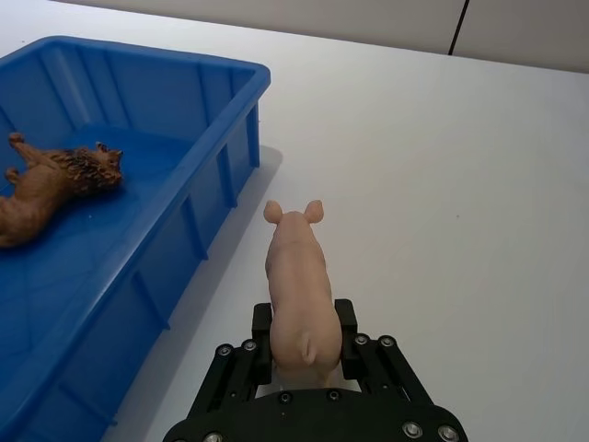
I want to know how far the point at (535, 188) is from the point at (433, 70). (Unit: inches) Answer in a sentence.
The point at (535, 188) and the point at (433, 70) sit about 7.6 inches from each other.
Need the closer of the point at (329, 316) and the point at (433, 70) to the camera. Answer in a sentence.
Between the point at (329, 316) and the point at (433, 70), the lens is nearest to the point at (329, 316).
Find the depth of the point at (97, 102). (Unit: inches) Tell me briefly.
The point at (97, 102) is at a depth of 11.6 inches.
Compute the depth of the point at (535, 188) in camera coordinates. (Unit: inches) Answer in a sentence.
From where the picture was taken, the point at (535, 188) is about 11.4 inches away.
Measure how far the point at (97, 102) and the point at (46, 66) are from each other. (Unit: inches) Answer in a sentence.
The distance of the point at (97, 102) from the point at (46, 66) is about 1.6 inches.
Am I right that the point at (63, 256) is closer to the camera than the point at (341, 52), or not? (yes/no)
Yes
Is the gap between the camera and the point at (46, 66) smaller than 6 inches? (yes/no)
No
